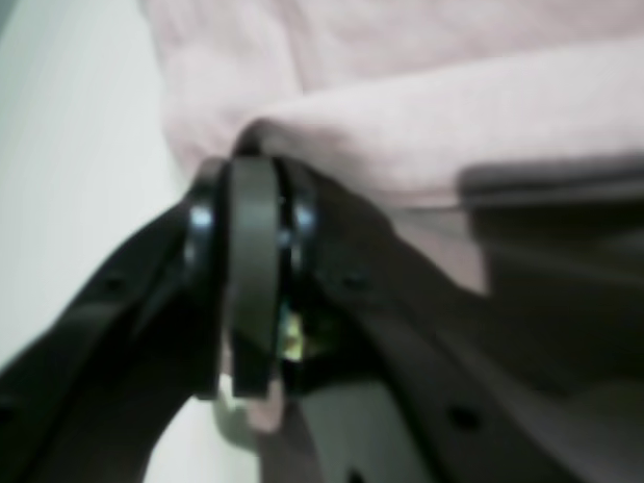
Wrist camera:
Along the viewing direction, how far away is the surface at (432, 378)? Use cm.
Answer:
Maybe 7.0 centimetres.
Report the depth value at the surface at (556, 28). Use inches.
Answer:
Close to 4.8 inches.
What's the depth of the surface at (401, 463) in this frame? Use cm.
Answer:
Maybe 6.8 centimetres.
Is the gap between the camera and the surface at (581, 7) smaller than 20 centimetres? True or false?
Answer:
true
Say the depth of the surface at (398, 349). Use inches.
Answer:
2.9 inches.
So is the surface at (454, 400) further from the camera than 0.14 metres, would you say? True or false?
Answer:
false
